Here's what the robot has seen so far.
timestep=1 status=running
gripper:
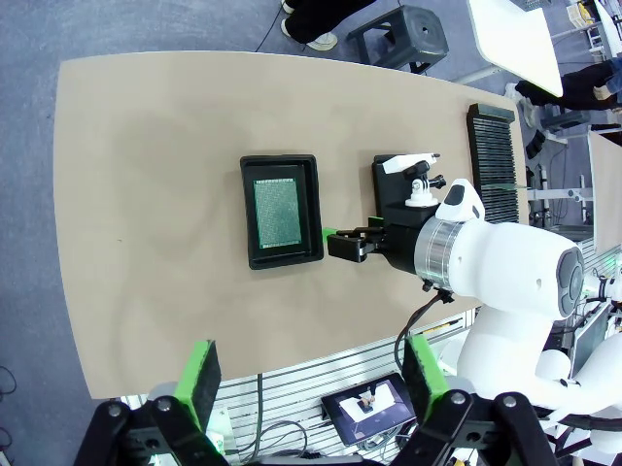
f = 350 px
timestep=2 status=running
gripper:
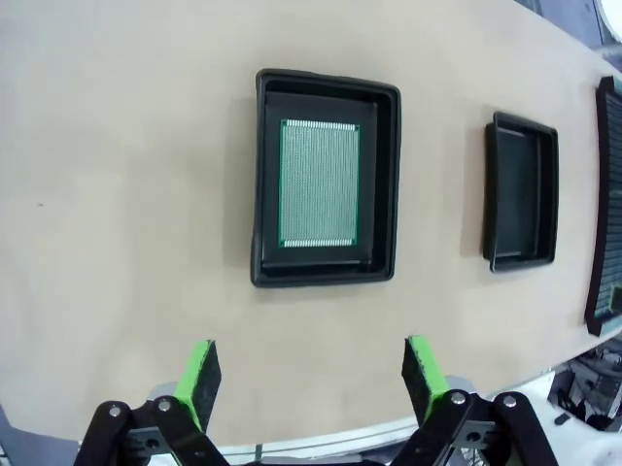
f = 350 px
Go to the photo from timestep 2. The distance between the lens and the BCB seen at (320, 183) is 33 centimeters.
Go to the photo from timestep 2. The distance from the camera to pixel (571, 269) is 47 centimeters.
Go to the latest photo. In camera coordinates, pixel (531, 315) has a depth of 45 centimeters.
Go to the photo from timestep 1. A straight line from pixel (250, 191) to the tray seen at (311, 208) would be 11 centimeters long.
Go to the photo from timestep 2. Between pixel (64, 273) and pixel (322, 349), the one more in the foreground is pixel (64, 273).
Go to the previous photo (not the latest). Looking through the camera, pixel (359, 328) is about 71 centimeters away.
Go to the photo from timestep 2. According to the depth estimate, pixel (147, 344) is 31 centimeters from the camera.
